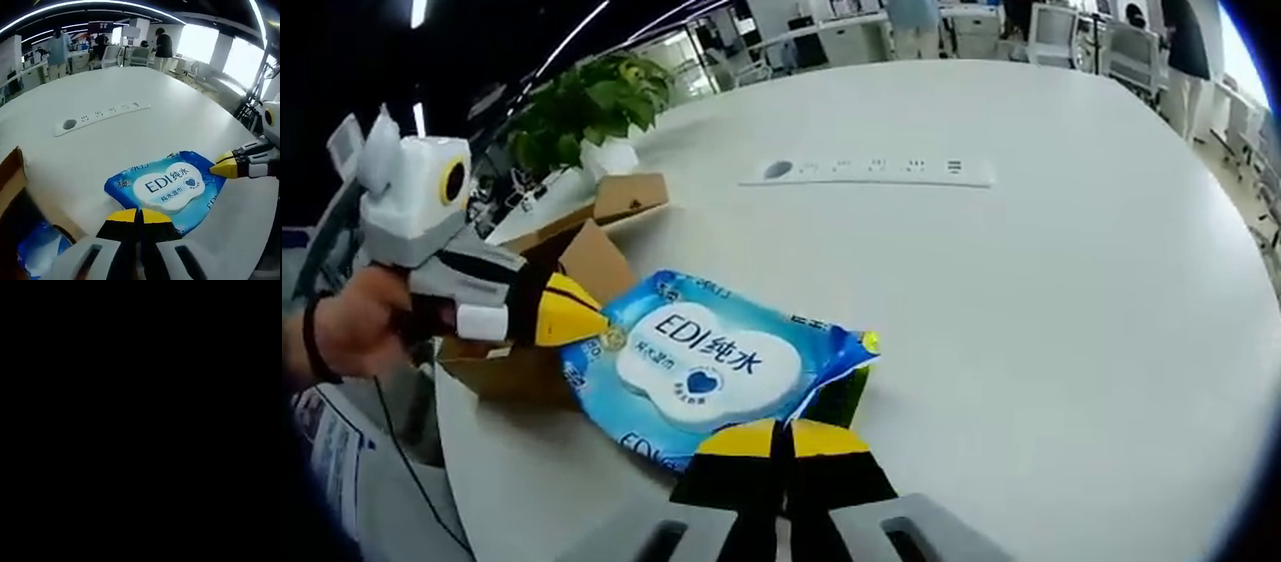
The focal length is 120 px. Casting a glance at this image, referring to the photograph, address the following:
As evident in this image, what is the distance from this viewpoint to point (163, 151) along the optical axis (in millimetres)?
265

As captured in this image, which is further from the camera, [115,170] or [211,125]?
[211,125]

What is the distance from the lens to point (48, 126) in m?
0.28

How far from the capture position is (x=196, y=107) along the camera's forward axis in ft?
1.51

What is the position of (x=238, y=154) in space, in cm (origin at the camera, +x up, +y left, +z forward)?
(-1.9, -15.3, 14.5)

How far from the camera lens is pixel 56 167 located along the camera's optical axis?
20.3cm

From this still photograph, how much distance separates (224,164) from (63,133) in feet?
1.13

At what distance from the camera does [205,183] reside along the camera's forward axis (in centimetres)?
15.6

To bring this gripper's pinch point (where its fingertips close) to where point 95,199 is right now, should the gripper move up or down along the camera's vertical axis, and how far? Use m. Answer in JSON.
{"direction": "down", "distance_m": 0.034}

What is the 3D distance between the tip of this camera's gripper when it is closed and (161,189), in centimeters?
4.1

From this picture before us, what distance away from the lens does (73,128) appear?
11.22 inches

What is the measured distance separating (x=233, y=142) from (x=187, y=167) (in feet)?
1.00

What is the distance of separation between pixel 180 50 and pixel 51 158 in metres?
4.99

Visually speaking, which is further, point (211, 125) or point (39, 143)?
point (211, 125)

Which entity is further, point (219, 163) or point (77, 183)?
point (77, 183)

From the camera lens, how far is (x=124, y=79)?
22.87 inches

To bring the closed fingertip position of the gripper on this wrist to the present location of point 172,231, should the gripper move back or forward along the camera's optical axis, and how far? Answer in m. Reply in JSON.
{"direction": "back", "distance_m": 0.057}

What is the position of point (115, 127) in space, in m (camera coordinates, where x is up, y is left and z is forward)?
(0.032, 0.060, 0.303)

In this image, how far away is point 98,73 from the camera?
0.65 metres

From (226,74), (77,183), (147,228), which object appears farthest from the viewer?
(226,74)

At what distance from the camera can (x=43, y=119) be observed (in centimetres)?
30.1

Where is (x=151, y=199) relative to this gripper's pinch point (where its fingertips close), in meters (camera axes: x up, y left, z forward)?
(-0.008, -0.017, 0.014)

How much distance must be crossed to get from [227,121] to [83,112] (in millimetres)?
572

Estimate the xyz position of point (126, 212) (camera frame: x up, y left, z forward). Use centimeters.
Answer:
(-6.1, 1.1, 9.1)

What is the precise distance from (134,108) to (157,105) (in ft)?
0.28

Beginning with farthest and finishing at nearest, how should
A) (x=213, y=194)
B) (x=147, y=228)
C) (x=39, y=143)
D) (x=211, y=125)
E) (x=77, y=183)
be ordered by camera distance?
(x=211, y=125) → (x=39, y=143) → (x=77, y=183) → (x=213, y=194) → (x=147, y=228)

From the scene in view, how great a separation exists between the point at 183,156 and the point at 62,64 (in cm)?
256.9
